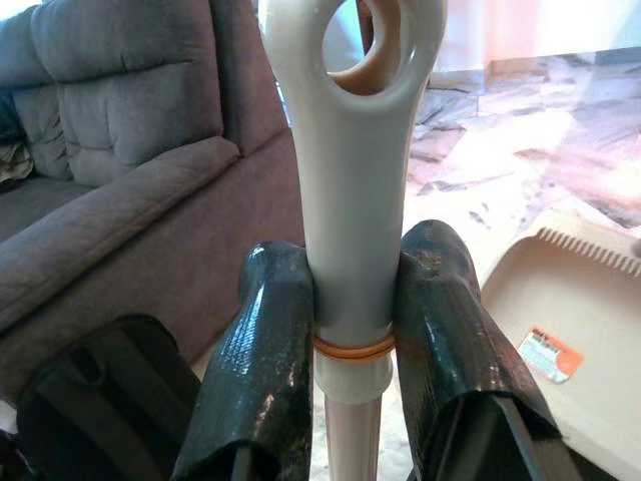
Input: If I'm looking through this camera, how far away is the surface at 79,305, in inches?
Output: 30.6 inches.
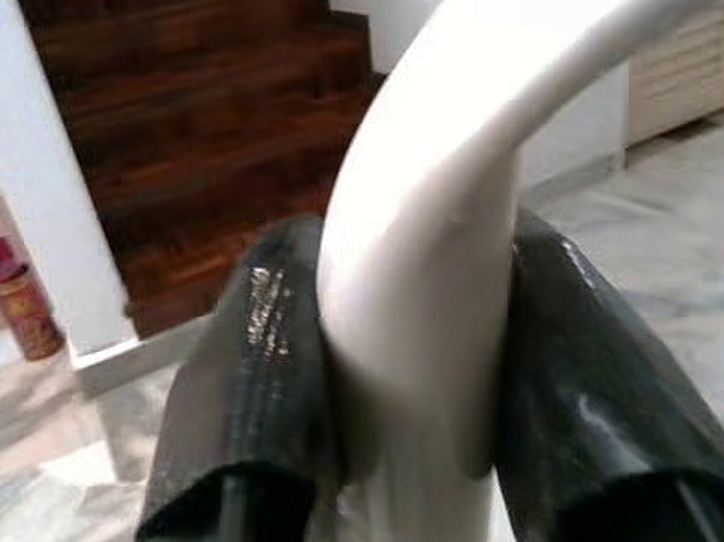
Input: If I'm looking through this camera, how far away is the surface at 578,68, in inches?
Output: 3.3 inches.
